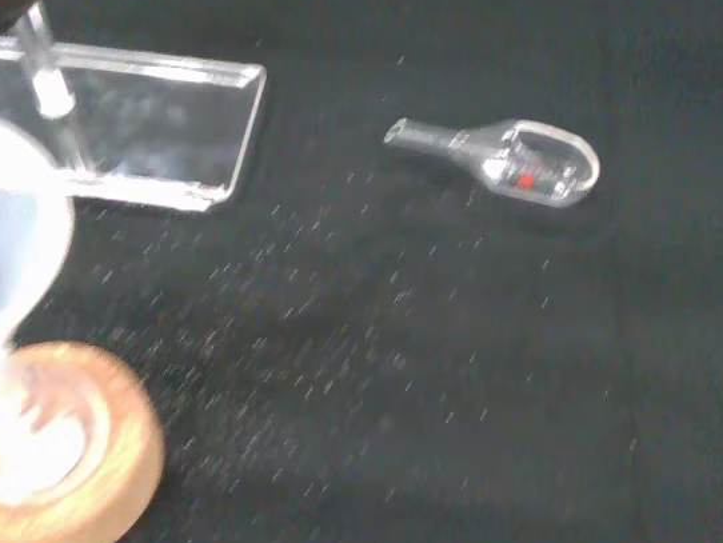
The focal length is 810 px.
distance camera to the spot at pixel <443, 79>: 45.8 centimeters
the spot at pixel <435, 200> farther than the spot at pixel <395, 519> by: 9.2 centimeters
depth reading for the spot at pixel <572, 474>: 32.6 centimeters
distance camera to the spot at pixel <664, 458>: 33.1 centimeters
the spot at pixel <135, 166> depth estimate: 41.0 centimeters
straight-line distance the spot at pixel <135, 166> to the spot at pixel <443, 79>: 17.5 centimeters
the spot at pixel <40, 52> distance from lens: 40.1 centimeters
